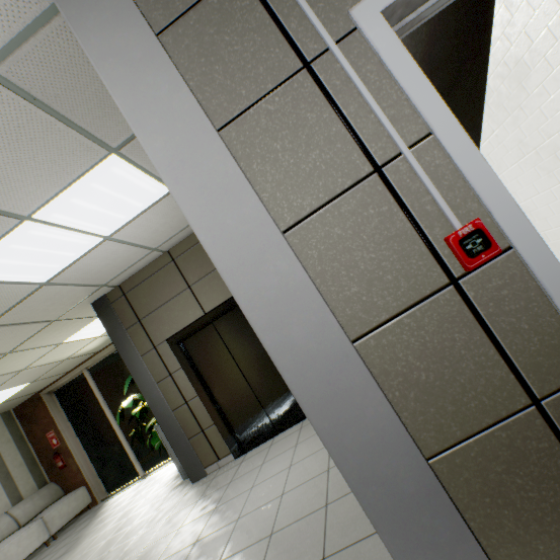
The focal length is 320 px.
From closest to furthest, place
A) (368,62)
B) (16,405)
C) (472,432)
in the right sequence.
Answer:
(472,432) → (368,62) → (16,405)

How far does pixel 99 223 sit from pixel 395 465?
361 centimetres

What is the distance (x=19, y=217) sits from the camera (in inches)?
113

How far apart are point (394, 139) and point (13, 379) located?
27.1ft

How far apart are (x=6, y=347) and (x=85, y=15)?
5.40 m

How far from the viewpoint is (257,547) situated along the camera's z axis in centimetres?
237

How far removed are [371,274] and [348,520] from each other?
1.81 meters

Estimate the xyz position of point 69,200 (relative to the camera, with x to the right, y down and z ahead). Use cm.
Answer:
(-190, -72, 300)

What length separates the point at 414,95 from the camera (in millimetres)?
1201

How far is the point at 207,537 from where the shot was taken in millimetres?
2999

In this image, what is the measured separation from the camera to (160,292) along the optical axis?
204 inches

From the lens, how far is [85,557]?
462 cm

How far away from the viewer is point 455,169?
1.18 meters

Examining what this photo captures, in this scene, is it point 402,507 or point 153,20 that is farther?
point 153,20

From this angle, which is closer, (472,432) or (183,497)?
(472,432)

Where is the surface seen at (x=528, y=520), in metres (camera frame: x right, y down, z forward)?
(0.87, 0.84, 1.08)

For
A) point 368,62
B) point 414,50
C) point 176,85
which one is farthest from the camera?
point 414,50

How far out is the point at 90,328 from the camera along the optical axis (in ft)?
21.1

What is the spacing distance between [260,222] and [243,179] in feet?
0.60

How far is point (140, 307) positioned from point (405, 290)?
4.87 metres

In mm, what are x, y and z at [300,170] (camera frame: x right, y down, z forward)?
(81, -425, 1281)

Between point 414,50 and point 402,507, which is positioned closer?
point 402,507

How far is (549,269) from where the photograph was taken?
3.59ft
